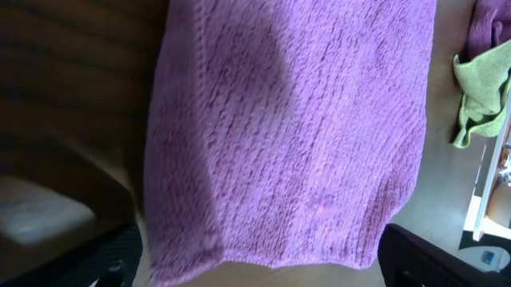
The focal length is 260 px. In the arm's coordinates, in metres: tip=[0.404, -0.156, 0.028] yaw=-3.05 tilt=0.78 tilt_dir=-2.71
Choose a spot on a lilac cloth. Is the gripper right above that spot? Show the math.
Lilac cloth: pixel (286, 130)
Going straight down, the gripper lands at: (202, 203)
Offset right in the image ≈ 0.052 m
Offset up in the image ≈ 0.030 m
Image right, in the arm's axes = (cos(yaw), sin(yaw)) = (cos(-3.05), sin(-3.05)) = (-0.996, -0.091)
Image up, in the arm's axes = (-sin(yaw), cos(yaw)) = (0.091, -0.996)
Move = offset right · image right + offset up · image up = 0.052 · (-0.996, -0.091) + 0.030 · (0.091, -0.996) = (-0.049, -0.035) m
Goal = tip + move = (0.404, -0.156) + (-0.049, -0.035) = (0.355, -0.191) m
Distance to move = √((-0.049)² + (-0.035)²) = 0.060 m
Lined up (within 0.02 m)? 0.060 ≥ 0.02, so no
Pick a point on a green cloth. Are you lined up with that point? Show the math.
Green cloth: pixel (483, 76)
Going straight down, the gripper lands at: (202, 203)
Offset right in the image ≈ 0.420 m
Offset up in the image ≈ 0.071 m
Image right, in the arm's axes = (cos(yaw), sin(yaw)) = (cos(-3.05), sin(-3.05)) = (-0.996, -0.091)
Image up, in the arm's axes = (-sin(yaw), cos(yaw)) = (0.091, -0.996)
Move = offset right · image right + offset up · image up = 0.420 · (-0.996, -0.091) + 0.071 · (0.091, -0.996) = (-0.412, -0.109) m
Goal = tip + move = (0.404, -0.156) + (-0.412, -0.109) = (-0.008, -0.265) m
Distance to move = √((-0.412)² + (-0.109)²) = 0.426 m
Lined up (within 0.02 m)? 0.426 ≥ 0.02, so no
